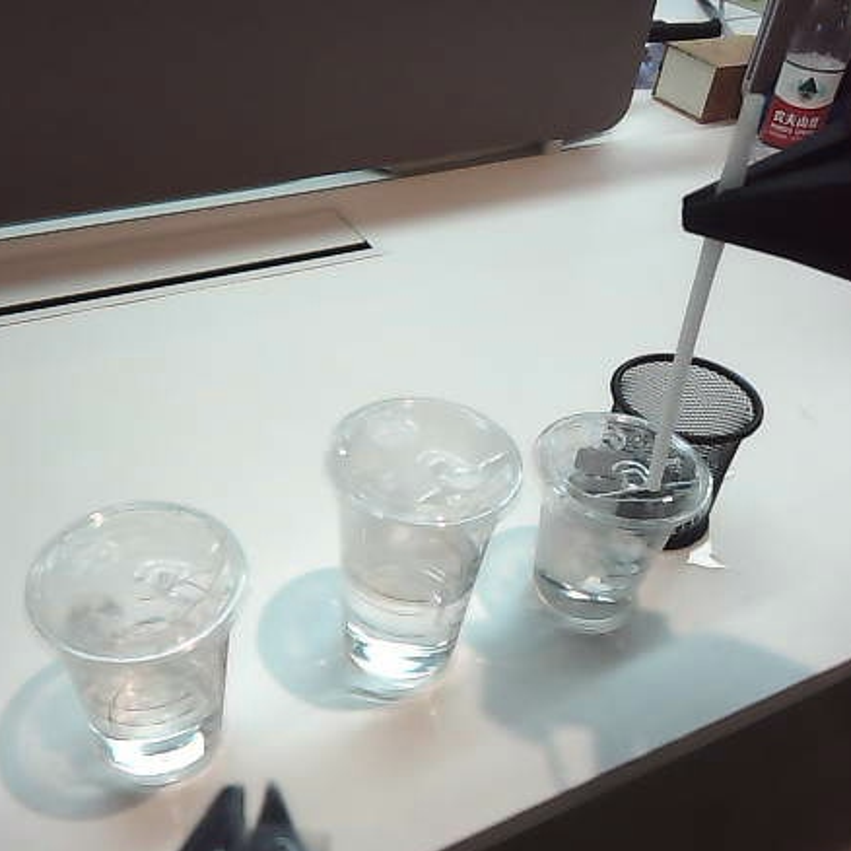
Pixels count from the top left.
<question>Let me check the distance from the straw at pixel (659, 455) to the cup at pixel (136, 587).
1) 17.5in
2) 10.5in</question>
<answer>2</answer>
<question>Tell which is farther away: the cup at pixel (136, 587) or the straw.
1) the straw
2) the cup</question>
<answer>1</answer>
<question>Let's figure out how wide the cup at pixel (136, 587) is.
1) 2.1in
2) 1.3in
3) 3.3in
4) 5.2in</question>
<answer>3</answer>
